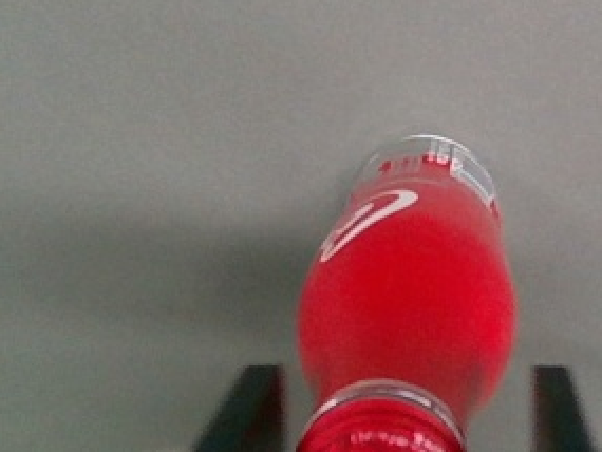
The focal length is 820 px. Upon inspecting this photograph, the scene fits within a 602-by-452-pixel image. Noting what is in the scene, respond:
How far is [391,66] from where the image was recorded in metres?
0.28

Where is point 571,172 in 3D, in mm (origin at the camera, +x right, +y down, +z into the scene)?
(98, -19, 285)

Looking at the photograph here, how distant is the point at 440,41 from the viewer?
0.916 feet

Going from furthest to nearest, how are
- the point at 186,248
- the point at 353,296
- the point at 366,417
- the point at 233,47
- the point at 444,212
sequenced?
the point at 186,248 → the point at 233,47 → the point at 444,212 → the point at 353,296 → the point at 366,417

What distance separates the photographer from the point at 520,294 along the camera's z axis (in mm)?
301

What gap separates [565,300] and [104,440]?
185mm

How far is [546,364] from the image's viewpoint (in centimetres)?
30.7

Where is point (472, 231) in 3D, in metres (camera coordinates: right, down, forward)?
(0.039, 0.001, 0.185)

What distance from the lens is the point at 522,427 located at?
0.32m

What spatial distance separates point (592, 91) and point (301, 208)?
114mm

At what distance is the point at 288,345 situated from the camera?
1.050ft

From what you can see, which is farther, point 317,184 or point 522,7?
point 317,184

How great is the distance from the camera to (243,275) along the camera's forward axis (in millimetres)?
315

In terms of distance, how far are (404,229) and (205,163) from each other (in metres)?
0.14

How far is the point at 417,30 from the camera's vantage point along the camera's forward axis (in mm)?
279

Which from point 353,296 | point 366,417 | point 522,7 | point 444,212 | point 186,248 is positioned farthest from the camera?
point 186,248

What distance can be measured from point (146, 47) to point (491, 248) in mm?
163

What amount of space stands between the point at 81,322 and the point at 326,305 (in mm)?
187

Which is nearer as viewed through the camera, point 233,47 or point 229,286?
point 233,47

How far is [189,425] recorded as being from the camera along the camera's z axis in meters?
0.34

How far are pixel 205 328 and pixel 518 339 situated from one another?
0.12 m

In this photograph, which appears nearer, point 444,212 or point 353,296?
point 353,296

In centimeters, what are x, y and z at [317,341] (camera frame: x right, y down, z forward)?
(0.4, 2.2, 16.2)
